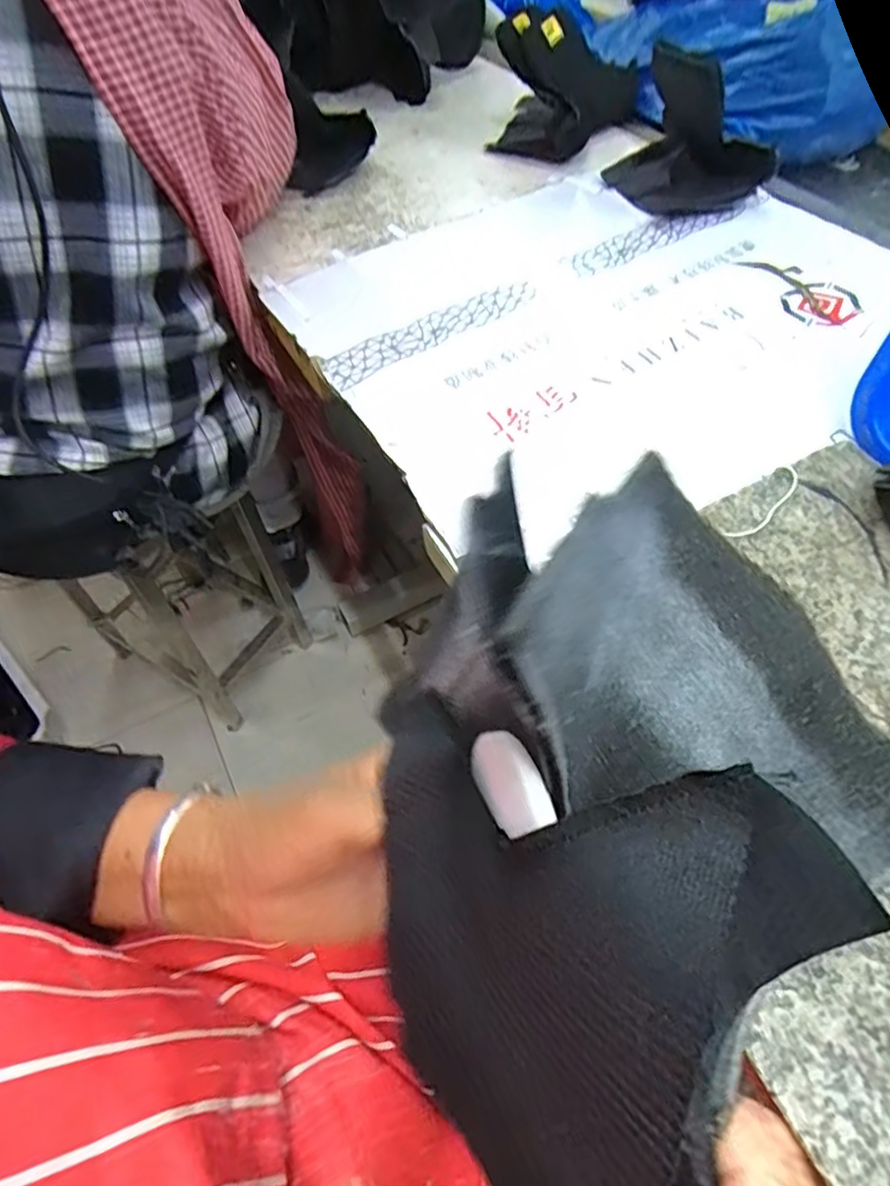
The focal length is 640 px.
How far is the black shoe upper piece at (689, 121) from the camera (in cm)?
65.4
